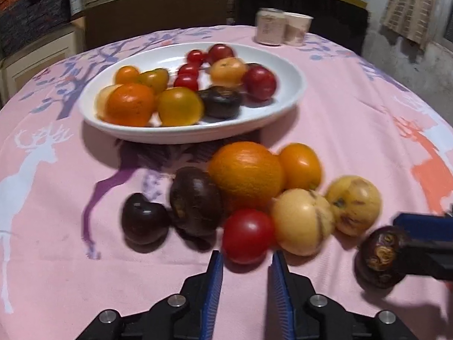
**If the camera were focused on the paper cup, would switching to the red tomato located at <248, 232> mean focusing nearer?**
Yes

**If the photo is cropped starting at the upper edge, would the big orange located at <246, 172> be removed before the paper cup?**
No

**To slide the paper cup away from the centre of the photo, which side of it should I push, left or right?**
Left

**If the robot kept only the right half of the image, would the paper cup still be visible?**
Yes

